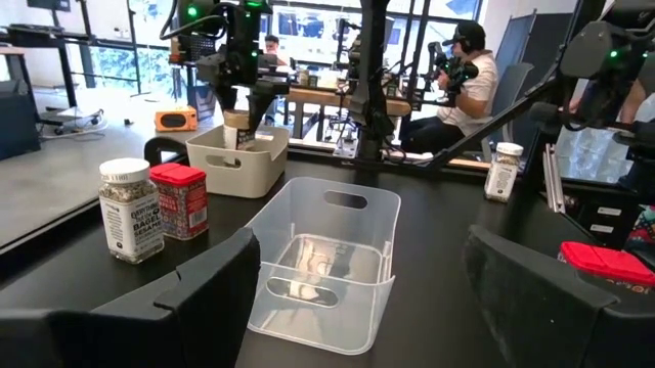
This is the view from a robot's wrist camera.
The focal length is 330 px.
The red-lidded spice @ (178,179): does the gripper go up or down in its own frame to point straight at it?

Down

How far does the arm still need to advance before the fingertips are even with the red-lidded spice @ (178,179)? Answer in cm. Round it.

29 cm

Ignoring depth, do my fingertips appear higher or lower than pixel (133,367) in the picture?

Higher

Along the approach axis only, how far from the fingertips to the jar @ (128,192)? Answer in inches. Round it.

9 in

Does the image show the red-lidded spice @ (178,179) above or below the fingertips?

Above

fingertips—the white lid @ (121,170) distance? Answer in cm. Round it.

33 cm

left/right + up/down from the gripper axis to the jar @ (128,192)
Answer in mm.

Left: 226 mm; down: 69 mm

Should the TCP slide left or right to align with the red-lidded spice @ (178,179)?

Left

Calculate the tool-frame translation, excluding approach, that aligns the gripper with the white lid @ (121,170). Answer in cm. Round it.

Left: 23 cm; down: 5 cm

